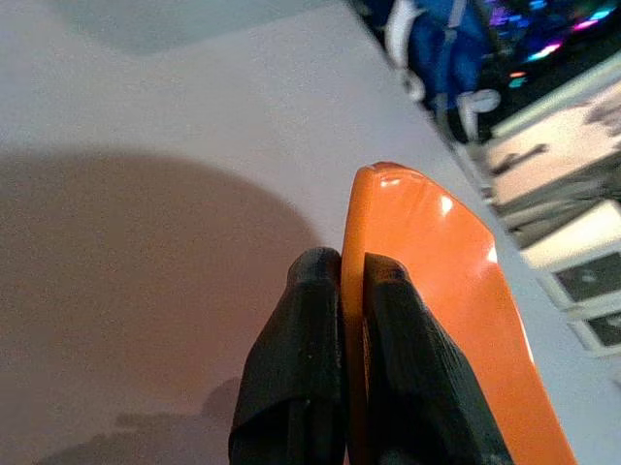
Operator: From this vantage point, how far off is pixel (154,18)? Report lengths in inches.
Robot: It's about 8 inches away.
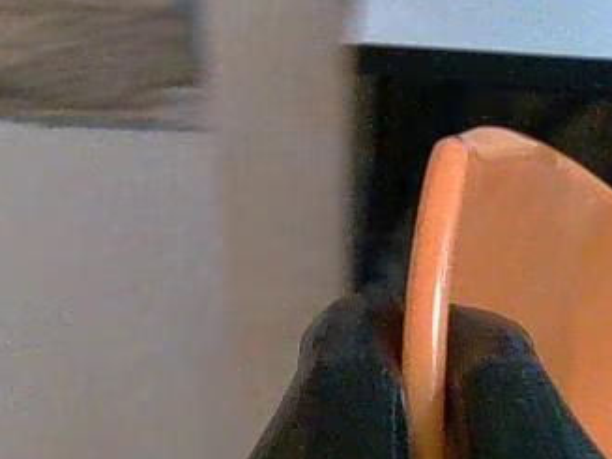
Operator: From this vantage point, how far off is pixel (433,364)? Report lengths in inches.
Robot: It's about 3 inches away.
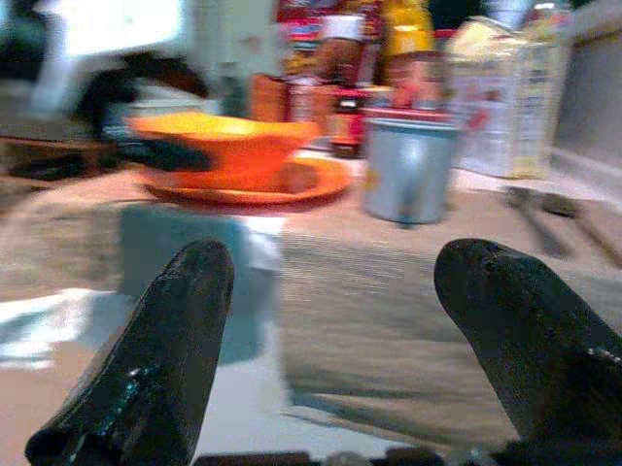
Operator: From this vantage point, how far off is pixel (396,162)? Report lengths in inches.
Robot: It's about 12 inches away.
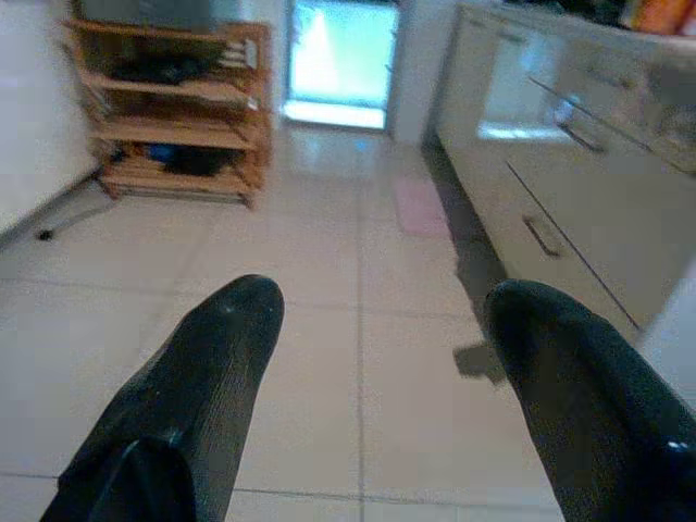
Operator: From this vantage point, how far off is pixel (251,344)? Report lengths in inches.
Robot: It's about 3 inches away.
